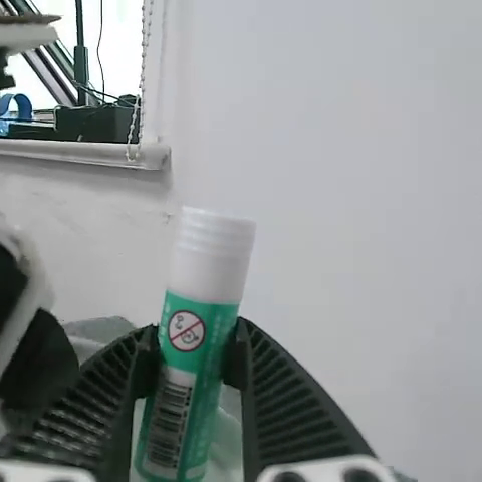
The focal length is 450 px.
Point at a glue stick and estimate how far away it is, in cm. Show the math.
Location: (214, 243)
Edge pixels: (158, 341), (222, 354)
Size in the image = sqrt((222 - 158)^2 + (354 - 341)^2) = 65 px
Actual size ≈ 1.8 cm
Distance = focal length * actual size / size in the image = 450 * 1.8 / 65 = 12.5 cm
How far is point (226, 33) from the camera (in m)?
0.512
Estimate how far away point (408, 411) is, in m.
0.412
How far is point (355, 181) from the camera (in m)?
0.424
